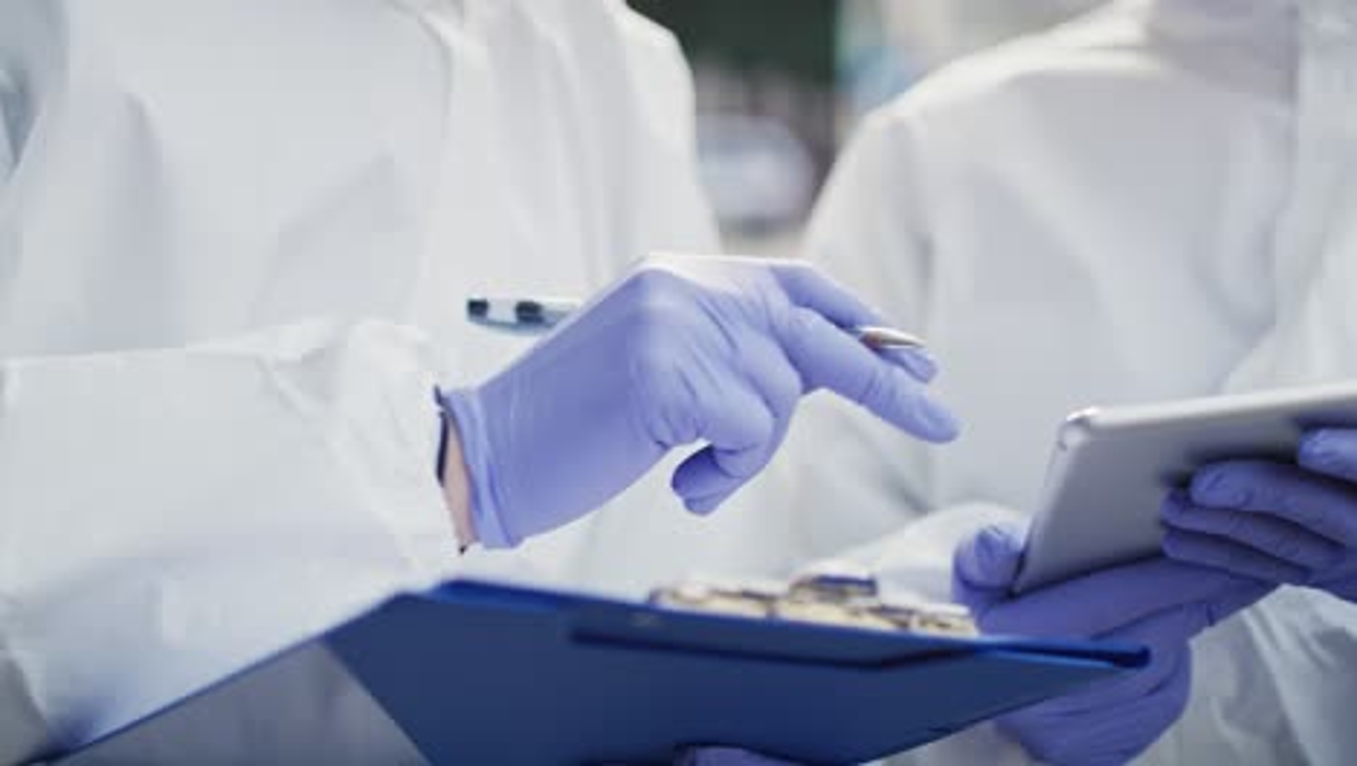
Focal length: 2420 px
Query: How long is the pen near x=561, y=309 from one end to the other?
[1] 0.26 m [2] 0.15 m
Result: 2
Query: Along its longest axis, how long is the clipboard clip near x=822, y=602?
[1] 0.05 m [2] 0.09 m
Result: 2
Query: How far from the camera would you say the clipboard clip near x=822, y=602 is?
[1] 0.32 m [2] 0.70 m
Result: 2
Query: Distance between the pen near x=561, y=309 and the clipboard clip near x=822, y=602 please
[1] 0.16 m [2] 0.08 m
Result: 1
